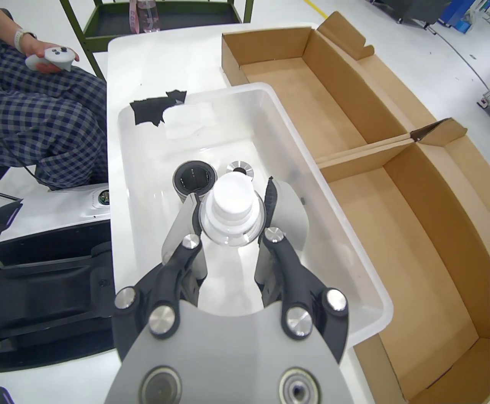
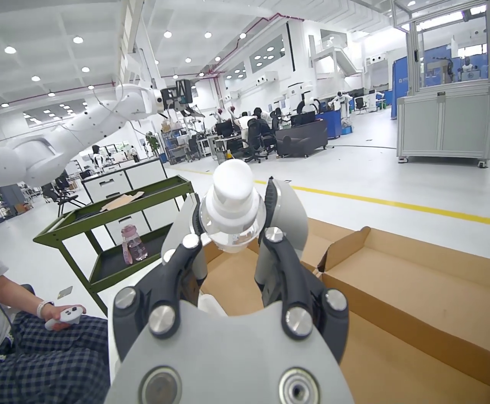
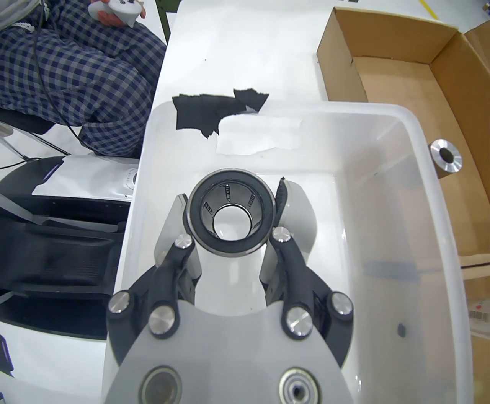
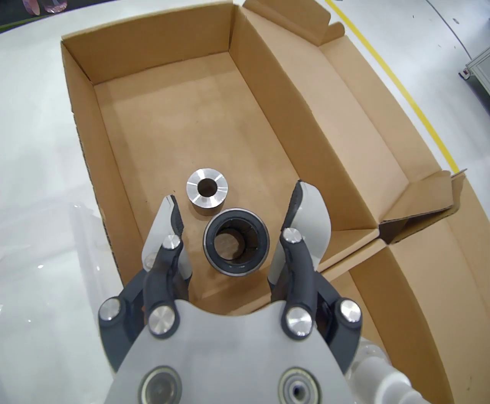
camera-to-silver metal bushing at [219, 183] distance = 16.8 centimetres
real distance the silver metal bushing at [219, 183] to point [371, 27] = 234.8 centimetres
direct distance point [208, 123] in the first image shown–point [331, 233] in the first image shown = 21.7 centimetres
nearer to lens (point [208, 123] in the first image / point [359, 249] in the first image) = point [359, 249] in the first image
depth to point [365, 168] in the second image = 250.9 centimetres
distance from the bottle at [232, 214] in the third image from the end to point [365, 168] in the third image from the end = 306.1 centimetres
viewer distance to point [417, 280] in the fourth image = 15.6 centimetres
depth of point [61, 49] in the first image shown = 41.6 centimetres
